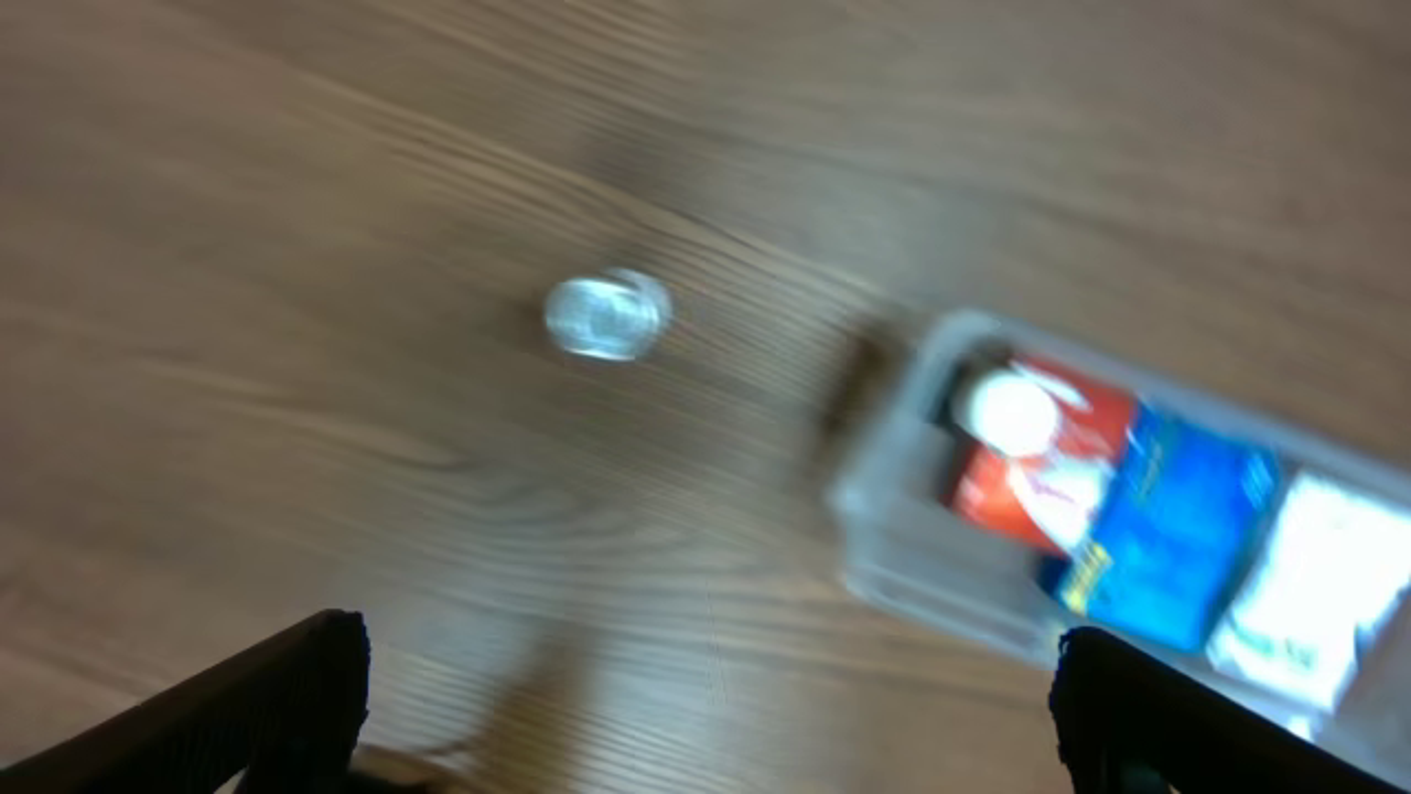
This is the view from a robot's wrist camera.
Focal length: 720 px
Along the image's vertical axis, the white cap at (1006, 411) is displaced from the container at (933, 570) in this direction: up.
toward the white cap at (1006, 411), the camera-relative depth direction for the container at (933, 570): closer
